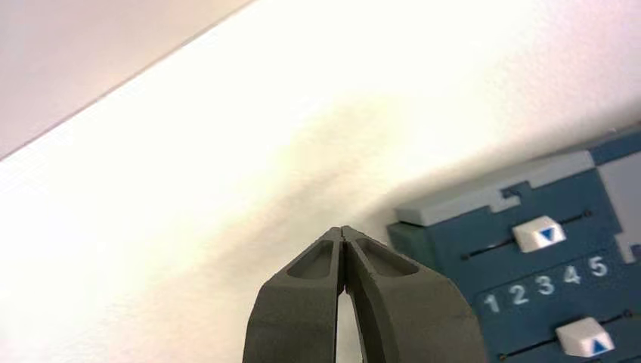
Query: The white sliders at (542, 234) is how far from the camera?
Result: The depth is 16.7 cm.
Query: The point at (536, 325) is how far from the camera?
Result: The depth is 17.2 cm.
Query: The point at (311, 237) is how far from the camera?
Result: The depth is 26.6 cm.
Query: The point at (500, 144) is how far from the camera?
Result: The depth is 26.7 cm.
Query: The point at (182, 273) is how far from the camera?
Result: The depth is 26.7 cm.
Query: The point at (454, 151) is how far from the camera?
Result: The depth is 26.8 cm.
